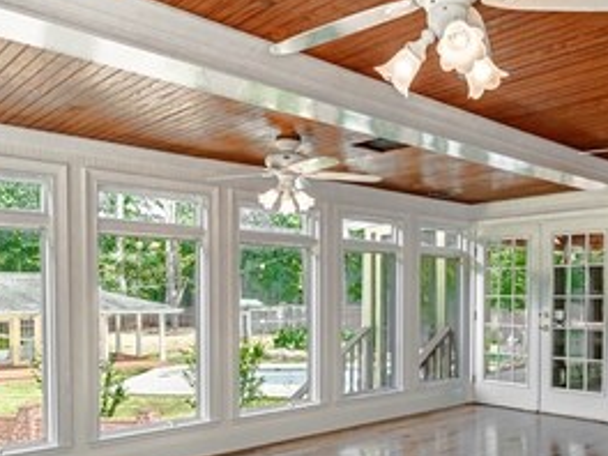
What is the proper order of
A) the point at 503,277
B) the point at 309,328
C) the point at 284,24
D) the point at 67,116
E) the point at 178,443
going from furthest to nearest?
the point at 503,277, the point at 309,328, the point at 178,443, the point at 67,116, the point at 284,24

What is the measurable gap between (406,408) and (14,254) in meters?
4.46

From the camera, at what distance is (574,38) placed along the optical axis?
3.15 m

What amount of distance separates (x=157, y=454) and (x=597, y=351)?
475 cm

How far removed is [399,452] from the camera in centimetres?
559

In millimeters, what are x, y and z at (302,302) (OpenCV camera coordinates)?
(-3, 780, 6659)

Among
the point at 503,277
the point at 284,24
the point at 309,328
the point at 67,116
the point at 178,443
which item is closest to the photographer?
the point at 284,24

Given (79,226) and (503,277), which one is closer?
(79,226)

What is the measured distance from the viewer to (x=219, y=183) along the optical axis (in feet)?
19.4

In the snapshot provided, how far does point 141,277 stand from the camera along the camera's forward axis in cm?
552

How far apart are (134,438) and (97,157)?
2.19 metres

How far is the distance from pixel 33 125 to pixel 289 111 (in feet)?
6.71

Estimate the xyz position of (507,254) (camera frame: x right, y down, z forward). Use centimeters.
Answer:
(248, 35, 796)

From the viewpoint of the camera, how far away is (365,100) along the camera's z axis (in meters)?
3.73

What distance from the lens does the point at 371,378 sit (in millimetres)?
7245

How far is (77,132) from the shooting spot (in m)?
4.91

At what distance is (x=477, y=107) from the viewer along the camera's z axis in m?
4.26

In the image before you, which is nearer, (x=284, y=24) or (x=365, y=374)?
(x=284, y=24)

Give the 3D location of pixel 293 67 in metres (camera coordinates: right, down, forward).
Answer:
(-0.04, -0.76, 3.38)

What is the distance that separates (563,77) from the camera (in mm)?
3678

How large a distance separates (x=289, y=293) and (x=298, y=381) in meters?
0.89

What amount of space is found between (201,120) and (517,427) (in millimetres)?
4497

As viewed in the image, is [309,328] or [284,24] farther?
[309,328]
